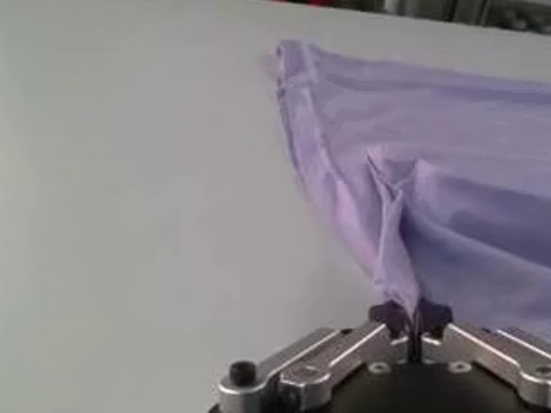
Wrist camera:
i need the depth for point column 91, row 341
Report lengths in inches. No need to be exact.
Roughly 8 in.
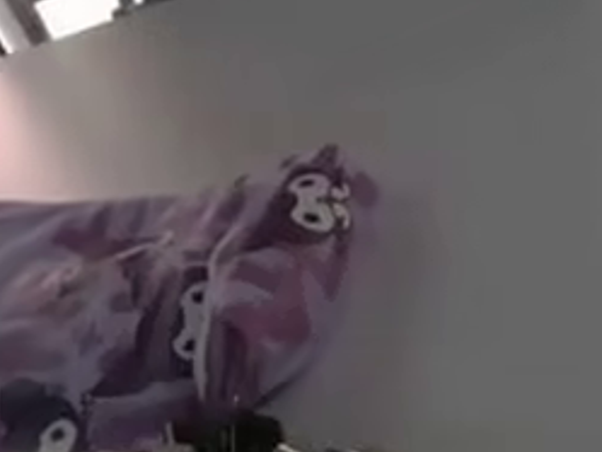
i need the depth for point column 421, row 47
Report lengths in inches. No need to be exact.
Roughly 15 in.
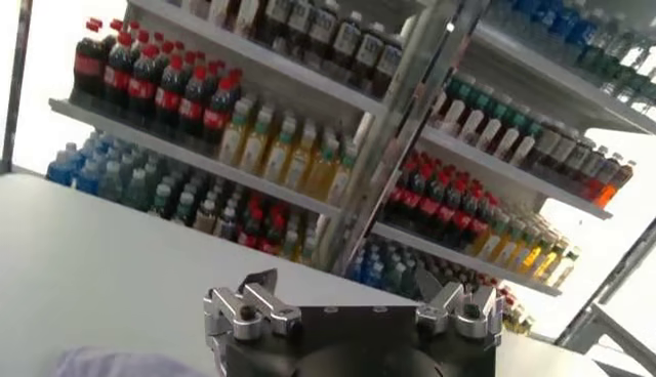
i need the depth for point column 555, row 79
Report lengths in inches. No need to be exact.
Roughly 44 in.
